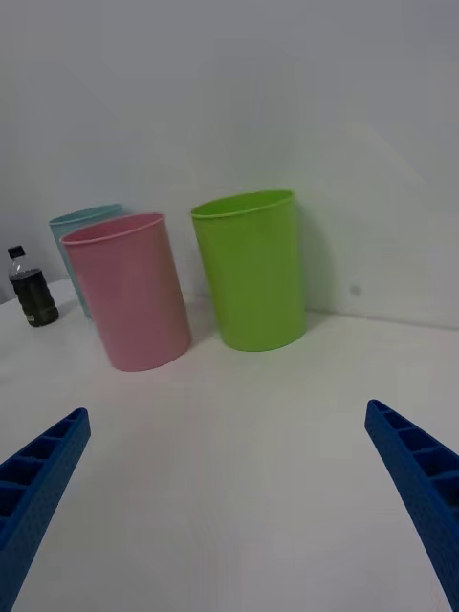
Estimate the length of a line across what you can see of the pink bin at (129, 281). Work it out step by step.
True span ≈ 13.9 cm
Edges: (89, 306), (177, 280)
Span in the image = √((177 − 89)² + (306 − 280)²) = 92 px
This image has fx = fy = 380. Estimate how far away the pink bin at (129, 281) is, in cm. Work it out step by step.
Distance = focal length × true span ÷ span in the image = 380 × 13.9 ÷ 92 = 57.4 cm
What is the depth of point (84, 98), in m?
0.735
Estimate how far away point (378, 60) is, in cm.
41.8
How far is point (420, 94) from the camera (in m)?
0.410
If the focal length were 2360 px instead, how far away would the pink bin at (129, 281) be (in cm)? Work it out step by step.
Distance = focal length × true span ÷ span in the image = 2360 × 13.9 ÷ 92 = 356.6 cm
